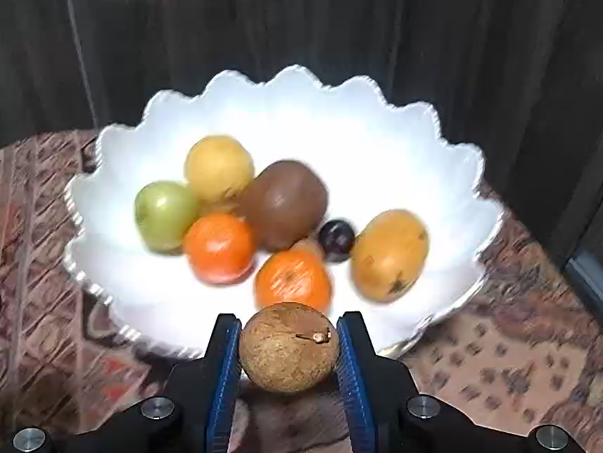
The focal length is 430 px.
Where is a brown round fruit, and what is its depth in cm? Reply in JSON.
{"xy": [289, 346], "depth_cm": 10.0}
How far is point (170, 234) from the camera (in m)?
0.283
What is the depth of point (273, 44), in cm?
54.6
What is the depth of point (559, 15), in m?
0.322
